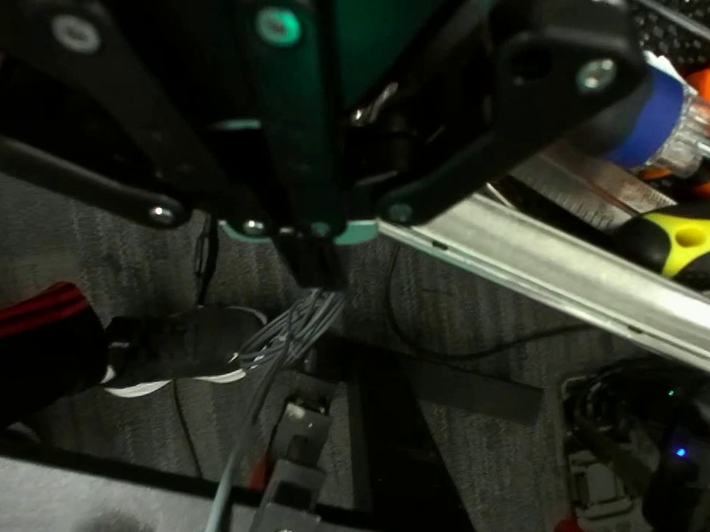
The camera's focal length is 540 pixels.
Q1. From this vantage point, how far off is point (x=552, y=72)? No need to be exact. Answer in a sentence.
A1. Point (x=552, y=72) sits about 0.08 m away.

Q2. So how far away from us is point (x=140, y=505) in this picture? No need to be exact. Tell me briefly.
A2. 0.25 m, roughly.

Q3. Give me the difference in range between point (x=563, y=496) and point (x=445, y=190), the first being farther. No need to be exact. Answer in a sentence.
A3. That's about 1.06 m.

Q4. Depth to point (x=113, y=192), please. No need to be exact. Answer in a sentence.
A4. The camera is 0.11 m from point (x=113, y=192).

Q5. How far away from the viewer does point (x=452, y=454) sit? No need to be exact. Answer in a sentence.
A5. It's about 1.13 m away.

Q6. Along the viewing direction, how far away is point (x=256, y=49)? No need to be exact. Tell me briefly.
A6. Roughly 0.07 m.

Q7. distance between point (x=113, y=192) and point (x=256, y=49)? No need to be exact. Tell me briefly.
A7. Around 0.05 m, point to point.

